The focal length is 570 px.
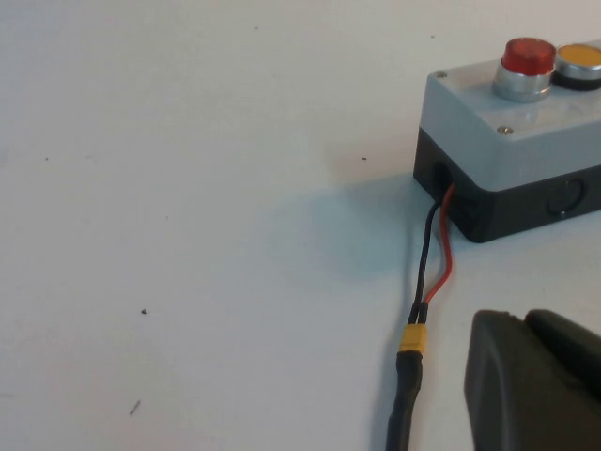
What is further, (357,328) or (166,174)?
(166,174)

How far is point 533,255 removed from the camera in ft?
1.032

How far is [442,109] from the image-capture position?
31.7 cm

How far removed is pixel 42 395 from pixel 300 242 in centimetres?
15.2

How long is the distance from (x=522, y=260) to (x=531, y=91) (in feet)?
0.293

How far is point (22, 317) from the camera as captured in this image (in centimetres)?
30.7

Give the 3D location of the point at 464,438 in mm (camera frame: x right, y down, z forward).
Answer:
(67, 86, 240)

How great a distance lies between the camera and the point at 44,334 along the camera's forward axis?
296mm

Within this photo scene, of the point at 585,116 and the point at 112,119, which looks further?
the point at 112,119

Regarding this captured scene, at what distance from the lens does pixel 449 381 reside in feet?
0.852

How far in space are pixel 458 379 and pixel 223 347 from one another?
0.367ft

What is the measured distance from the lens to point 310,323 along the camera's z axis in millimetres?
288

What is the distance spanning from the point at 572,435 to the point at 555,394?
1.1 centimetres

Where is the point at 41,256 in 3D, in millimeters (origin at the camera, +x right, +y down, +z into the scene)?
(-154, 15, 341)

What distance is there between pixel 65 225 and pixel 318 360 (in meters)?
0.191

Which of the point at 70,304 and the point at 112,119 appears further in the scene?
the point at 112,119

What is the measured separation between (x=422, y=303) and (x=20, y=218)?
0.258 meters

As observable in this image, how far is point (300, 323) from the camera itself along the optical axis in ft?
0.947

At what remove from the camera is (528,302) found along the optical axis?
291 mm

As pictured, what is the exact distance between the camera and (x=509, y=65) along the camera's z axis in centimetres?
28.9

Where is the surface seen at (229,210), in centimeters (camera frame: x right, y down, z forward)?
(-4.6, -1.3, 35.6)
